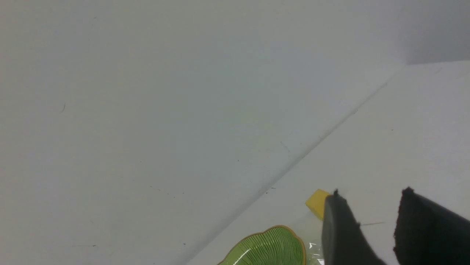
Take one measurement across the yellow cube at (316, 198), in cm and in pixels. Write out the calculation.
Physical size ~ 4.1 cm
Edge pixels: (313, 213), (319, 189)
Size in the image = sqrt((319 - 313)**2 + (213 - 189)**2) = 25 px
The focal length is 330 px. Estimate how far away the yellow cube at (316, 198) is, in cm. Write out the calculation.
Distance = focal length * physical size / size in the image = 330 * 4.1 / 25 = 54.1 cm
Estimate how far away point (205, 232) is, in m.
0.839
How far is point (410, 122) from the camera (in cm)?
59.3
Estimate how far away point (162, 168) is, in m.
0.769
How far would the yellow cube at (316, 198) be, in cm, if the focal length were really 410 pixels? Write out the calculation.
Distance = focal length * physical size / size in the image = 410 * 4.1 / 25 = 67.2 cm
